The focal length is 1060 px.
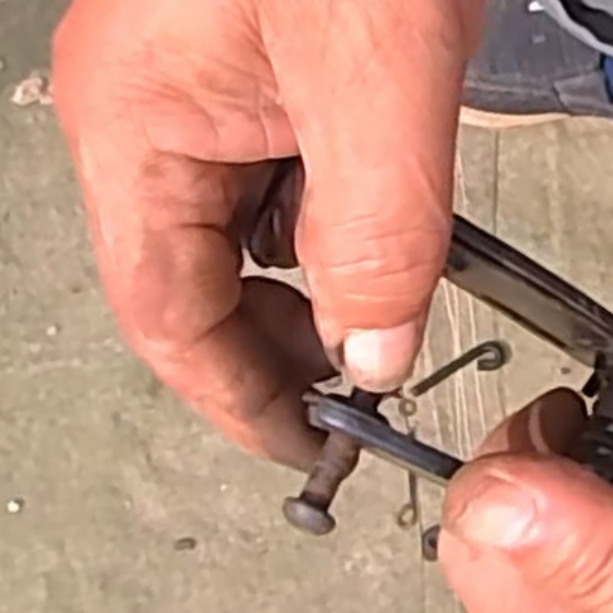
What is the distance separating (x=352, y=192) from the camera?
16.9cm

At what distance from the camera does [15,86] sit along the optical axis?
71.5cm

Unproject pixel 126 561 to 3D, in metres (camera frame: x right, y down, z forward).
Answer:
(-0.107, 0.152, 0.636)

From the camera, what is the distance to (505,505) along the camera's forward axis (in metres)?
0.181

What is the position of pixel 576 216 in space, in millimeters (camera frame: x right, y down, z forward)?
(179, -60, 690)

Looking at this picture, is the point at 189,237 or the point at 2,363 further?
the point at 2,363

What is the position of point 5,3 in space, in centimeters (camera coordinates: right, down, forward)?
(-20.4, -20.6, 73.5)

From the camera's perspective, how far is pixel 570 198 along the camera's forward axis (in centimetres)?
69.2

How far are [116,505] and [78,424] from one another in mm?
55

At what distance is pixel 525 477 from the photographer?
182 mm

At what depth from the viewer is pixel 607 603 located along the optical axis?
0.584 ft

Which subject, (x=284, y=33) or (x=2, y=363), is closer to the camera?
(x=284, y=33)

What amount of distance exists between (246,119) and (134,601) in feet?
1.649

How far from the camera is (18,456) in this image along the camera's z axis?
65.2 cm

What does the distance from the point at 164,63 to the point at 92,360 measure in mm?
512

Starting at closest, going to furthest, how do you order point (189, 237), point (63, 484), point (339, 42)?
1. point (339, 42)
2. point (189, 237)
3. point (63, 484)

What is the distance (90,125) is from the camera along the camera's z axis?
17.8 cm

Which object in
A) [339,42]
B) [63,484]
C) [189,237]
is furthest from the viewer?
[63,484]

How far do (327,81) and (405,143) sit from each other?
1.5 cm

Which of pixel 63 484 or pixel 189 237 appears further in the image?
pixel 63 484

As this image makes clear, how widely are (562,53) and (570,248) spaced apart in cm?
12.8

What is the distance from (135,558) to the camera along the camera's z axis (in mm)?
637
